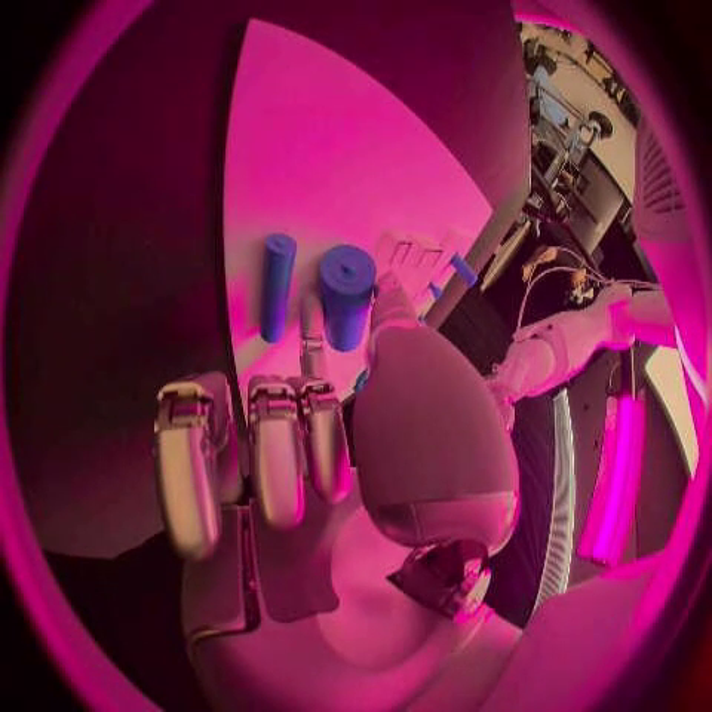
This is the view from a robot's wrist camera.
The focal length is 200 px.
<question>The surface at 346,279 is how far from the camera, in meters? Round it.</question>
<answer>0.11</answer>
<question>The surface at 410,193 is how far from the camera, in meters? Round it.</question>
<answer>0.13</answer>
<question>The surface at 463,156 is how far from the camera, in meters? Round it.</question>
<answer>0.13</answer>
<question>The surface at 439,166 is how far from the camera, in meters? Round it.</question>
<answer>0.12</answer>
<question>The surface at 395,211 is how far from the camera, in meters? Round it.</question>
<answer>0.13</answer>
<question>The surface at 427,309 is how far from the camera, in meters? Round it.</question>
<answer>0.37</answer>
